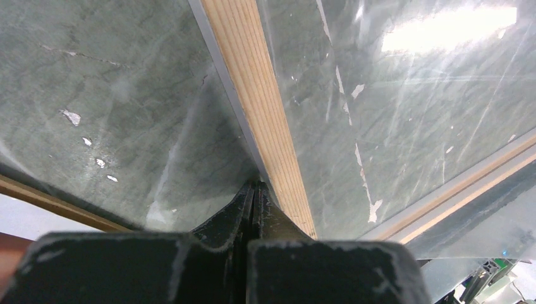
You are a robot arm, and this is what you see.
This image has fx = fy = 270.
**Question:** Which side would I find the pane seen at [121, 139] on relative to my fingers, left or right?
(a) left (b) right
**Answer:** a

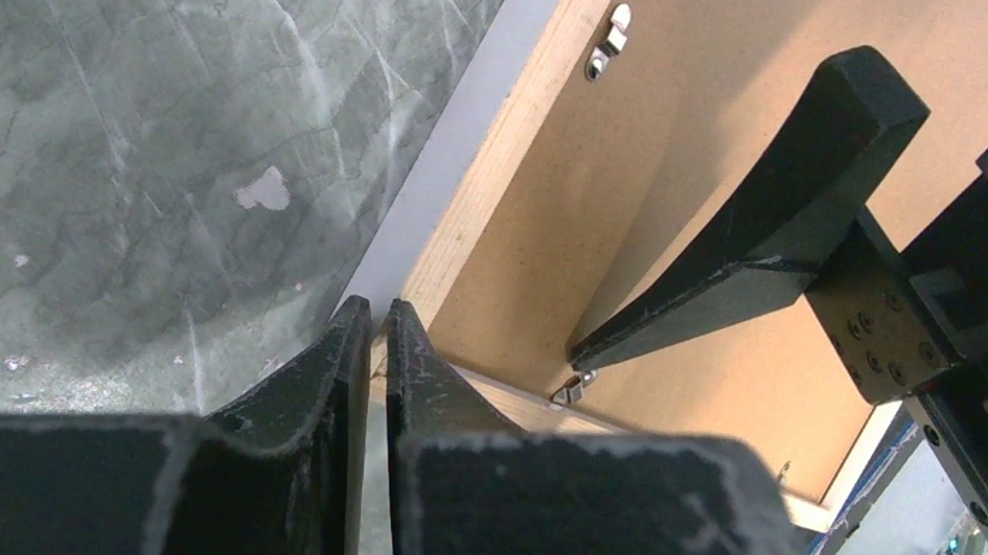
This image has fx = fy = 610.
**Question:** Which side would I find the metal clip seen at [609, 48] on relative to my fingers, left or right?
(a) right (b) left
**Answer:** a

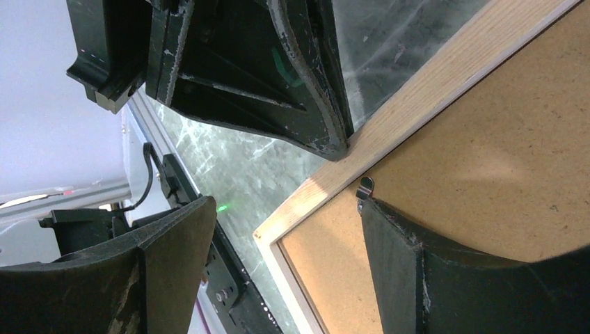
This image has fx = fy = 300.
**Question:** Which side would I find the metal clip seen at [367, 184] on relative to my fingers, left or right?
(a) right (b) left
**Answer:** a

